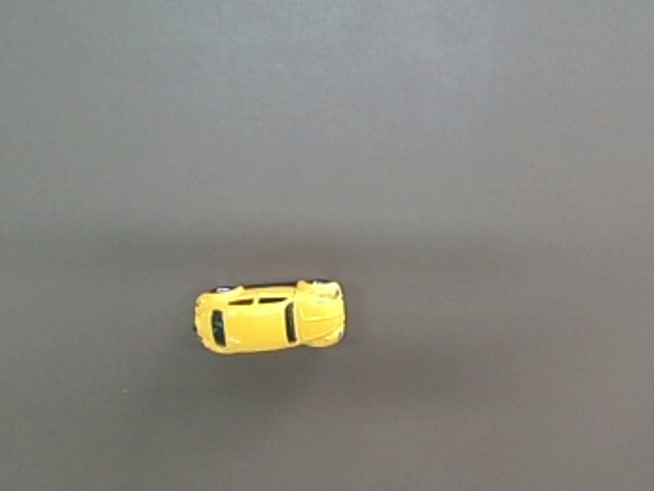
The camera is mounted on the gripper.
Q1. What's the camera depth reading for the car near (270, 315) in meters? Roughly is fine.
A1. About 0.51 m from the camera.

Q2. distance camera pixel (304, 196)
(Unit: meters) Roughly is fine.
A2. 0.54 m, roughly.

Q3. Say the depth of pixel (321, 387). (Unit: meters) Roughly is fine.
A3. Its depth is about 0.56 m.

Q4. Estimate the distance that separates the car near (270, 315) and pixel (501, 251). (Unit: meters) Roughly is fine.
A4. It comes to 0.18 m.

